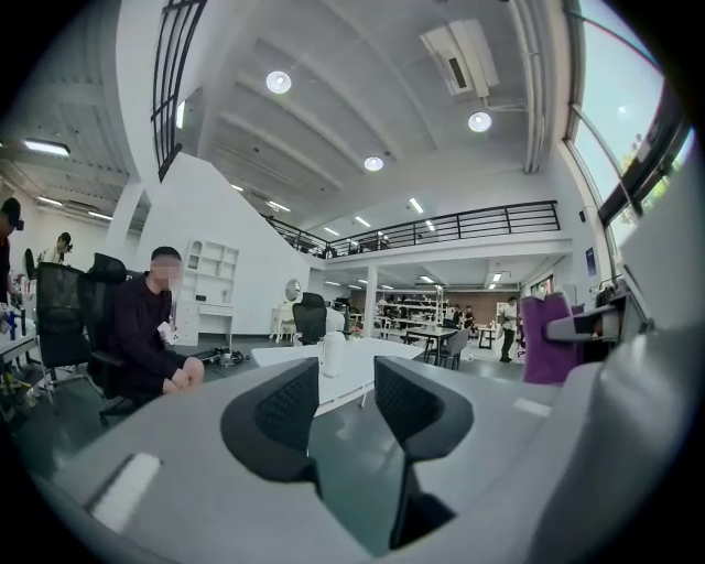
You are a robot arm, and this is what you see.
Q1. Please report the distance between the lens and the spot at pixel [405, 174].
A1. 526 centimeters

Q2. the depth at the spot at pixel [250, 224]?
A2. 345 centimeters

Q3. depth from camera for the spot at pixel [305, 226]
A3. 887 centimeters

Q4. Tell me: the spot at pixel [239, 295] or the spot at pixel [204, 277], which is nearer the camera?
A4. the spot at pixel [204, 277]

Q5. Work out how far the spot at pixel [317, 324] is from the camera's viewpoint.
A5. 200 centimeters

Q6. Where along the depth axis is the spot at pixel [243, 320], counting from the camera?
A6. 331 centimeters

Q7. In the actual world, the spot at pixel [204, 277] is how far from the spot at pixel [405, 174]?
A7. 672 centimeters

